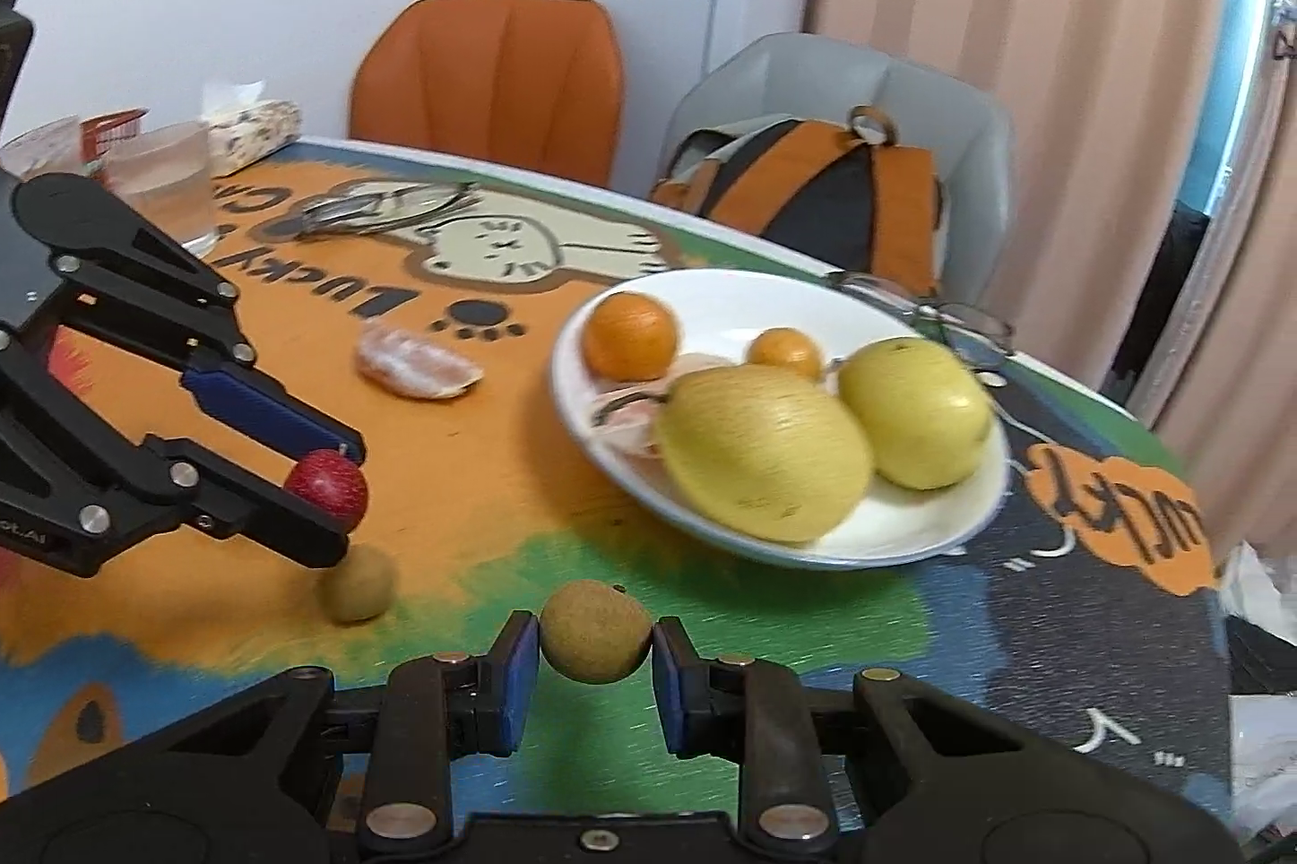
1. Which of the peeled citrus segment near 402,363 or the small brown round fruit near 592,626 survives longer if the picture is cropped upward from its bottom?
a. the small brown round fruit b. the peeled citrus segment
b.
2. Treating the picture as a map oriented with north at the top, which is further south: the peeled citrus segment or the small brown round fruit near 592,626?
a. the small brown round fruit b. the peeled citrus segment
a.
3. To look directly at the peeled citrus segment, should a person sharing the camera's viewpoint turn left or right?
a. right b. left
b.
